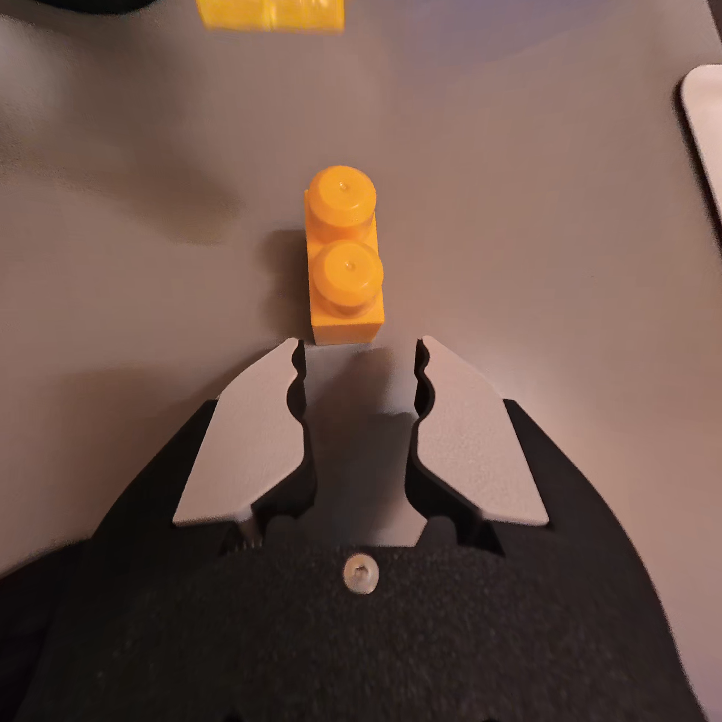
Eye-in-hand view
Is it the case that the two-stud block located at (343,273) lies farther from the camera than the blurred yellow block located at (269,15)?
yes
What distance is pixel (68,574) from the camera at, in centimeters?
about 12.3 cm
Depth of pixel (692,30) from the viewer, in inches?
about 8.9 in
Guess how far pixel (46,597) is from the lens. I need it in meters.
about 0.119 m
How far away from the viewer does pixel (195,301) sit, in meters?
about 0.160 m
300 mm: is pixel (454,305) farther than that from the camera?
no
